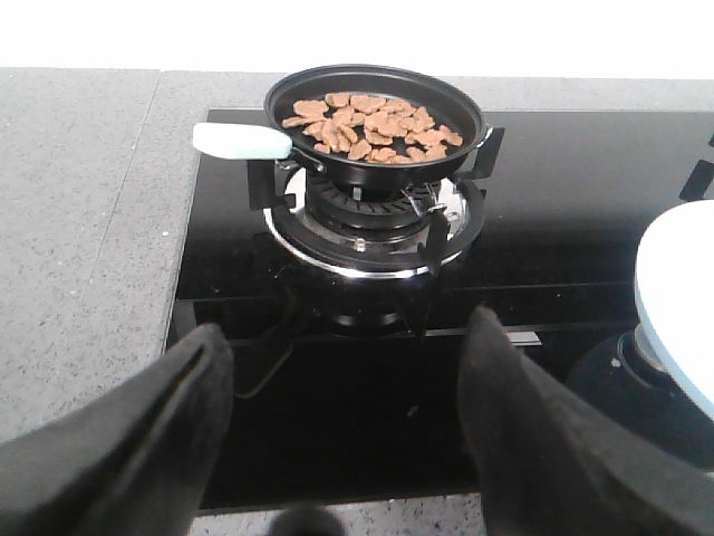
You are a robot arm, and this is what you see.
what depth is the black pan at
about 447 mm
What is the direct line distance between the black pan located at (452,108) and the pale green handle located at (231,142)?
about 215 mm
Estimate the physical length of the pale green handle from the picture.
about 60 mm
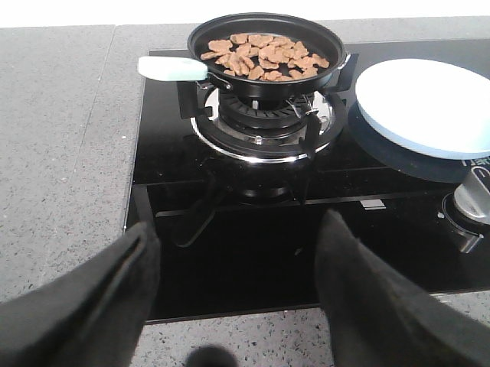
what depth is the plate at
about 474 mm
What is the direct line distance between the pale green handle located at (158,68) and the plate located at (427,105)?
about 346 mm
